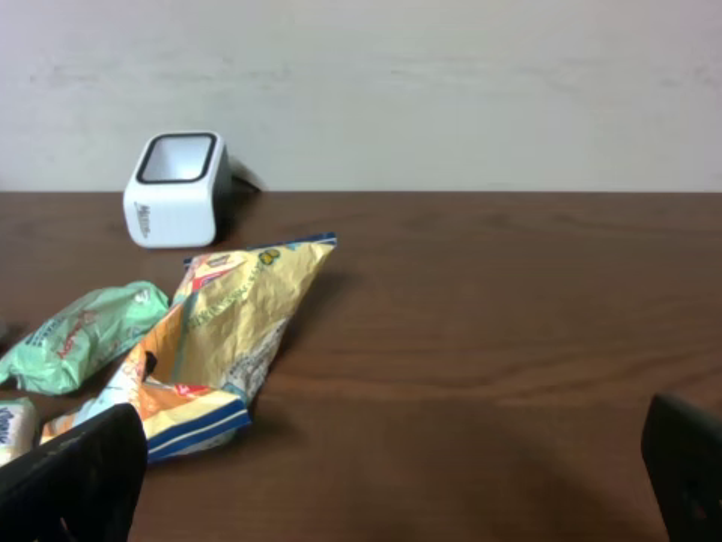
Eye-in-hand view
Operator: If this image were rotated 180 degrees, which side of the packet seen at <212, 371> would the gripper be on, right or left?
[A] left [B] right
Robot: A
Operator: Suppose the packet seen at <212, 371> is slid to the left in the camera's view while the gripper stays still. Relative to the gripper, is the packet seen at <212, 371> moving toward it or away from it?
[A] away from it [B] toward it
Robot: A
